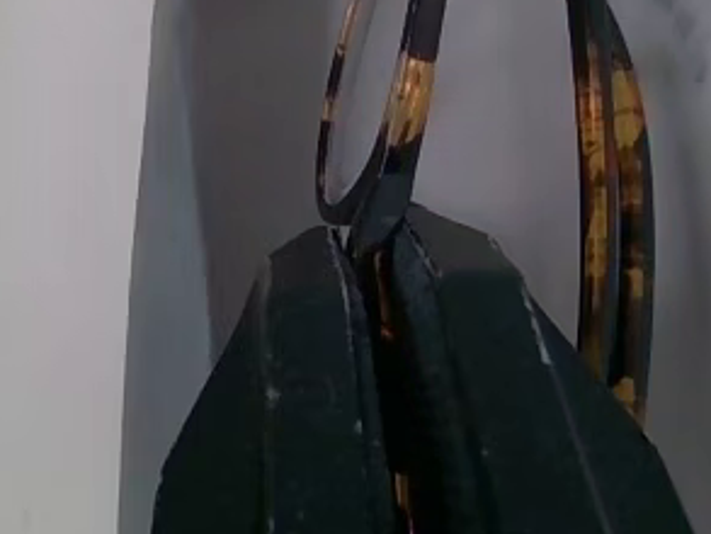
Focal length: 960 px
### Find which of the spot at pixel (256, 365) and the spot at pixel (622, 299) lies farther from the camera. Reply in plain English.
The spot at pixel (622, 299) sits farther back.

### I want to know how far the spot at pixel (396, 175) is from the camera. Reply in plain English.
The camera is 8.9 cm from the spot at pixel (396, 175).

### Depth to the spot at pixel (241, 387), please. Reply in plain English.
It's roughly 7.1 cm from the lens.

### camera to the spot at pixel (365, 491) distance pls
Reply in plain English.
About 6.2 cm from the camera.

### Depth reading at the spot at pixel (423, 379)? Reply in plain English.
Close to 7.0 cm.

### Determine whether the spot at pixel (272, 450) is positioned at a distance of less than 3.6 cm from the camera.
Nope.

